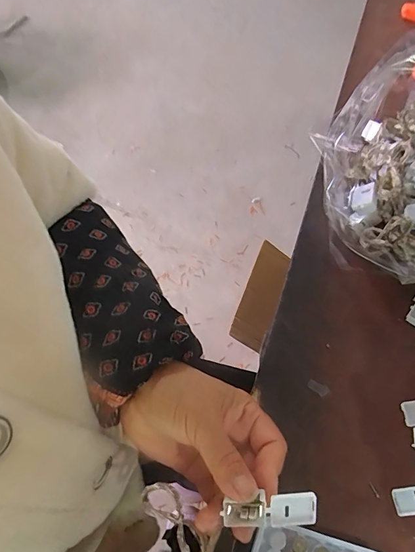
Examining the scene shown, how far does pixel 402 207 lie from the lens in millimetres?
338

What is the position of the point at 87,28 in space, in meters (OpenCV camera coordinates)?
(-0.480, -1.004, 1.896)

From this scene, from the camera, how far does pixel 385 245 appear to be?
1.079ft

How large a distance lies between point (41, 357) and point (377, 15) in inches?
26.66

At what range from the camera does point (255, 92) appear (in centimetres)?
167.0

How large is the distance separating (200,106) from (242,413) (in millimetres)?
1612

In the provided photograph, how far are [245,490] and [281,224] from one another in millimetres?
1116

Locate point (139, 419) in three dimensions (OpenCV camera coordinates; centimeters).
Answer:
(-4.5, 9.8, 25.4)

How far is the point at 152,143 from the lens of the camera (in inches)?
61.15

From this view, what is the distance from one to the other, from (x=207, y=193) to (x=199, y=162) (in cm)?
16.9

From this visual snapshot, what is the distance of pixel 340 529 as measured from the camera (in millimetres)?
251

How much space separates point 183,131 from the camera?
5.249 ft

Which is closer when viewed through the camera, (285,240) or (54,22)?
(285,240)

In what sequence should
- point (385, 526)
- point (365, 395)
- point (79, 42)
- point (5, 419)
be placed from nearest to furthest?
1. point (5, 419)
2. point (385, 526)
3. point (365, 395)
4. point (79, 42)

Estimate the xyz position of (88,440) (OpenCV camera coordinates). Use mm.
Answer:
(-74, 105, 241)

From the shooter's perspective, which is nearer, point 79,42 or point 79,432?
point 79,432

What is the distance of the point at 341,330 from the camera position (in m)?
0.333

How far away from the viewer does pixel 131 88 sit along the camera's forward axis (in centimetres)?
169.5

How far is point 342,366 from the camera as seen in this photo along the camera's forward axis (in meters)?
0.316

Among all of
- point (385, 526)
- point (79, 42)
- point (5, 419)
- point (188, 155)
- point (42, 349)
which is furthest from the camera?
point (79, 42)

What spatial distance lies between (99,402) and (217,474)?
9.7cm

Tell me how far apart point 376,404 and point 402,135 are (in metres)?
0.253
